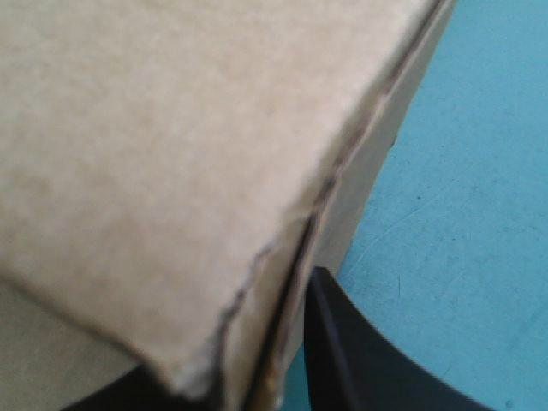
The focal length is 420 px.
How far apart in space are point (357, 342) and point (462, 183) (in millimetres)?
213

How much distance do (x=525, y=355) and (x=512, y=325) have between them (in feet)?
0.051

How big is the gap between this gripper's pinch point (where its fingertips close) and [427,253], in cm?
15.5

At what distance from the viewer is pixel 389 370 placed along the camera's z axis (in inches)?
2.82

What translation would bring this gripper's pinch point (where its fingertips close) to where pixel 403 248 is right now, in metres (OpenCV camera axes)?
(0.076, 0.005, 0.129)

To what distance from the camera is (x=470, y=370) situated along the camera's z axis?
22.5cm

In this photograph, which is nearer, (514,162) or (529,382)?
(529,382)

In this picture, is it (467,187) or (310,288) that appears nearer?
(310,288)

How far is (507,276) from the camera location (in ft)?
0.794

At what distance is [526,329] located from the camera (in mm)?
231

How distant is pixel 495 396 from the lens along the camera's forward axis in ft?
0.720

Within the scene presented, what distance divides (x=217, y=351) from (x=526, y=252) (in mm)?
231

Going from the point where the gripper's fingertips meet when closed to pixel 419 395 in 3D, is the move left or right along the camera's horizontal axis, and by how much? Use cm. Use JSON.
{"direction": "right", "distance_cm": 2.0}

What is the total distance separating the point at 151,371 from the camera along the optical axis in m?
0.070

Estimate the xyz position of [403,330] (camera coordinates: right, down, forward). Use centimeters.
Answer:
(7.2, 7.9, 23.4)

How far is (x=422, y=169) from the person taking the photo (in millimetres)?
270

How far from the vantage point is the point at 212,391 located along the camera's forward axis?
6.4cm

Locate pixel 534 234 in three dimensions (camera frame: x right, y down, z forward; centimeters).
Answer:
(15.3, 2.8, 25.0)

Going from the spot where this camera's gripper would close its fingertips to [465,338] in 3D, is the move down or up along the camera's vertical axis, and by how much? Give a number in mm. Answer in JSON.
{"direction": "down", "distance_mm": 51}

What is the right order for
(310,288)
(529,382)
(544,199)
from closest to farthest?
(310,288)
(529,382)
(544,199)

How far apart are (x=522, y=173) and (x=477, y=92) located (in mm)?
62

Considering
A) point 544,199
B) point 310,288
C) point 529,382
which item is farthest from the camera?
point 544,199

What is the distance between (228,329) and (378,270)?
177mm

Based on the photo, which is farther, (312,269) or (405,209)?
(405,209)

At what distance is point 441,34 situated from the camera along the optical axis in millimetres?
297

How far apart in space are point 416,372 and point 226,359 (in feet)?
0.109

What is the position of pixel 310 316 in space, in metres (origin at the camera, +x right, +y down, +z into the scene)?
(0.009, 0.032, 0.104)
